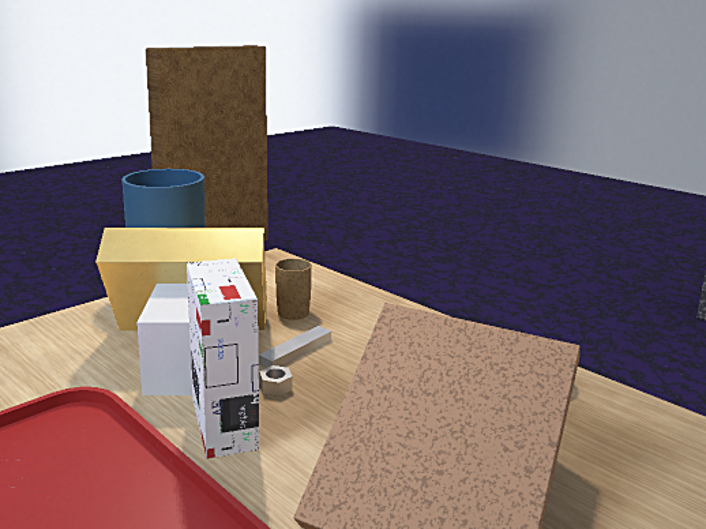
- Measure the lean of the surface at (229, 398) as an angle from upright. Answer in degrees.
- 0 degrees.
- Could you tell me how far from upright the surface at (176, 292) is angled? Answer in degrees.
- 90 degrees.
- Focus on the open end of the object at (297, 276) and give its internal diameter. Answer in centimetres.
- 3.6 centimetres.
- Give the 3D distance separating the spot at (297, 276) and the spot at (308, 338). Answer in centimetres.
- 7.4 centimetres.
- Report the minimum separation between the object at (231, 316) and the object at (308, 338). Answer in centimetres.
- 4.6 centimetres.
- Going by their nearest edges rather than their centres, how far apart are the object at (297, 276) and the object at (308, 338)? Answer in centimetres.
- 3.9 centimetres.
